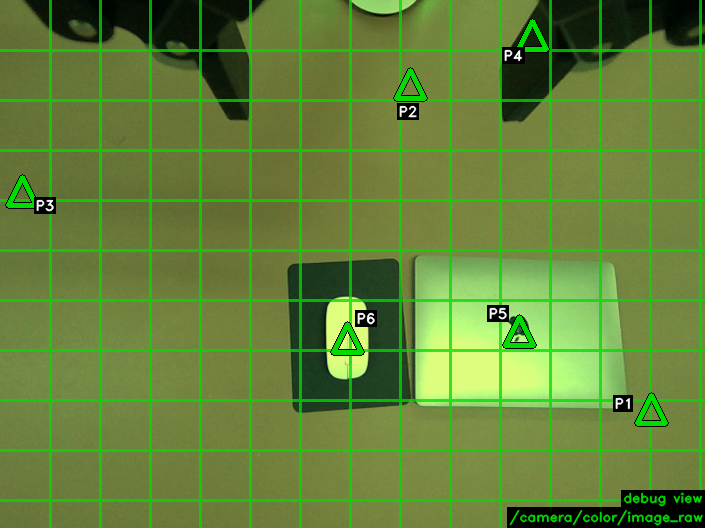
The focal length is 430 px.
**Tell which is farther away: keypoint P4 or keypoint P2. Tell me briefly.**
That's keypoint P2.

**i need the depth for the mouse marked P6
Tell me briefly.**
Depth: 0.592 m.

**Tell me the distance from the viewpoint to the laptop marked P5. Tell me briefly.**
That's 0.615 m.

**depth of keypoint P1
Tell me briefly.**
Maybe 0.608 m.

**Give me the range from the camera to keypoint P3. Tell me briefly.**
Roughly 0.630 m from the viewpoint.

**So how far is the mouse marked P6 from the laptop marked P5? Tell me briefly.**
Around 0.250 m, point to point.

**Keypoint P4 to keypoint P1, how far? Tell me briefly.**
Somewhere around 0.675 m.

